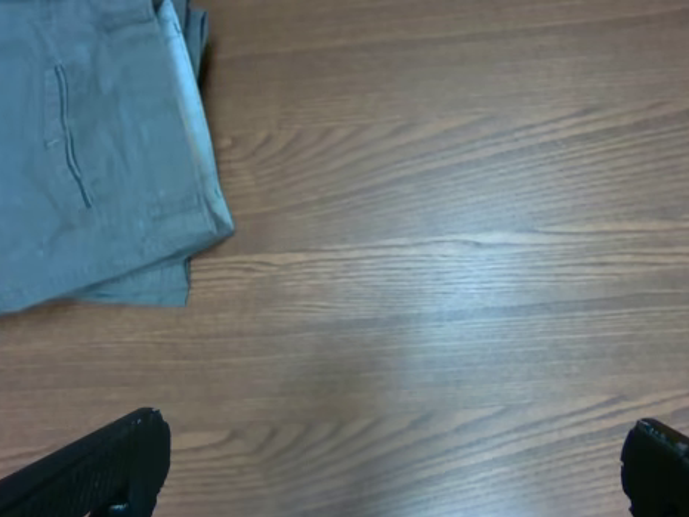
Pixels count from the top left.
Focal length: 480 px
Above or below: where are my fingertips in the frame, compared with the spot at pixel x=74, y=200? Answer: Below
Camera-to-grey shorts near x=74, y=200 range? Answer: 0.401 m
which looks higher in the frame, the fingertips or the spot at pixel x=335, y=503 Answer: The fingertips
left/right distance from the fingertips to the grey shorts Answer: Left by 0.273 m
